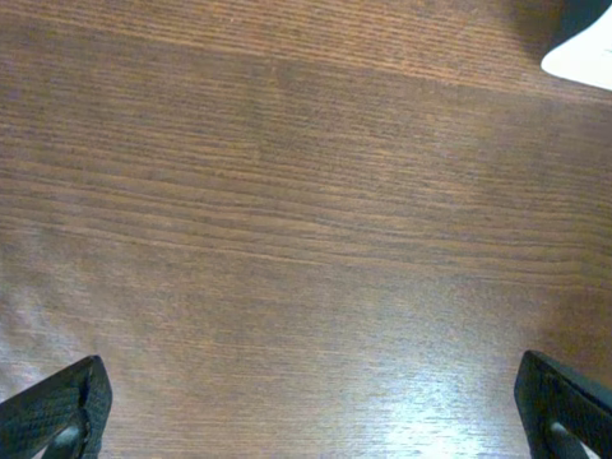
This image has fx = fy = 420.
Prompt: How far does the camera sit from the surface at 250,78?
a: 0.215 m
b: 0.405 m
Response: a

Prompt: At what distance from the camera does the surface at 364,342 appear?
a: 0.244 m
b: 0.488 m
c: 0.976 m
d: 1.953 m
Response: a

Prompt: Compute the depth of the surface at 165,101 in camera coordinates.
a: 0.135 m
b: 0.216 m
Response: b

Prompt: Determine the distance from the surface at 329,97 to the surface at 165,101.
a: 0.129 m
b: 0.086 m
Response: b

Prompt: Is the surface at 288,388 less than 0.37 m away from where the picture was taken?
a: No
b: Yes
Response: b

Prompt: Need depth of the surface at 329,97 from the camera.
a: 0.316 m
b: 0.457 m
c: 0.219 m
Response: c

